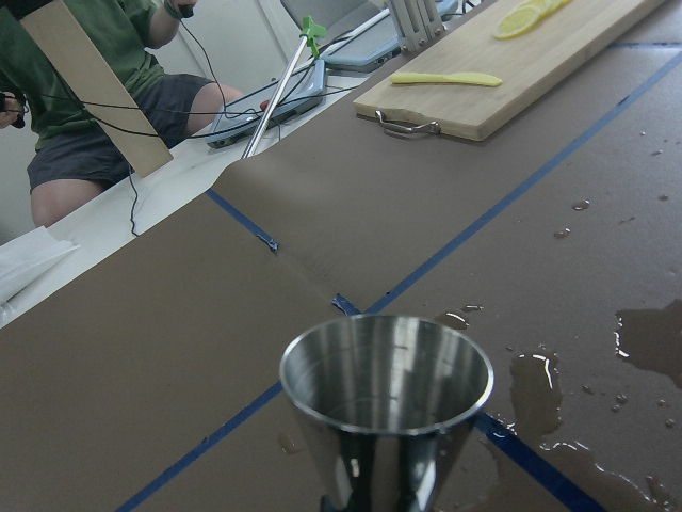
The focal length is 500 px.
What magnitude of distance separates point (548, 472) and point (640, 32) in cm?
48.4

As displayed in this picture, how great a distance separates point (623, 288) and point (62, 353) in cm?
50.7

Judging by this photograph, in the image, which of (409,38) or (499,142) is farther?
(409,38)

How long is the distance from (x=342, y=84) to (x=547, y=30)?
1.958 feet

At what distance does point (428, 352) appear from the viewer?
18.2 cm

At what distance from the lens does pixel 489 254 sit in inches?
14.05

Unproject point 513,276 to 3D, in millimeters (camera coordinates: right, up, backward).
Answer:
(115, -12, -332)

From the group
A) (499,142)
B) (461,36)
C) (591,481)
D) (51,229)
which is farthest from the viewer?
(51,229)

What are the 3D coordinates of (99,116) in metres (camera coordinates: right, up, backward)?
(-0.548, 0.322, -1.121)

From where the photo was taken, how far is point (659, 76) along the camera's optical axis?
1.432ft

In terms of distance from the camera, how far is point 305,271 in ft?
1.43

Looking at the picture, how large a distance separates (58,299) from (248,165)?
294 millimetres

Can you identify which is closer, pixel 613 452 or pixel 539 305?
pixel 613 452

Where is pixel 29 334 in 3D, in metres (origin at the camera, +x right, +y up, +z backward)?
(-0.361, -0.088, -0.572)

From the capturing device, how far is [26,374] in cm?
50.4

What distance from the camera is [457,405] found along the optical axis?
0.560ft

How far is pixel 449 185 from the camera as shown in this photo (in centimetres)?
44.5

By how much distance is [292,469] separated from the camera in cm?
29.0

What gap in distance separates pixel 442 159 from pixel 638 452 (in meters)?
0.32

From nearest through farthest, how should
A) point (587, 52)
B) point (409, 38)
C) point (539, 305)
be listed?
point (539, 305)
point (587, 52)
point (409, 38)

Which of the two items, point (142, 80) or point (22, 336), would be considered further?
point (142, 80)

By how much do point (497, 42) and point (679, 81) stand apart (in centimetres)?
23.9

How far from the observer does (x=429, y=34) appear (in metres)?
0.74
